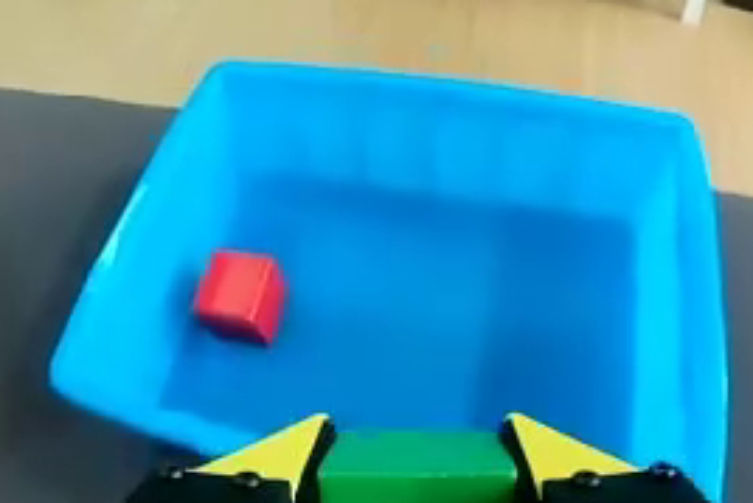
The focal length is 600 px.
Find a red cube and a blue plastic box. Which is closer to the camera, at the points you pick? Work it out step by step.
Red cube: at (240, 293), depth ≈ 23.6 cm
Blue plastic box: at (498, 251), depth ≈ 28.4 cm
Depths: 23.6 < 28.4
Closer: red cube
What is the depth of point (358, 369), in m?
0.249
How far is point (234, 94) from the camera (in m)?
0.267
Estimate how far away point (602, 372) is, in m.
0.246
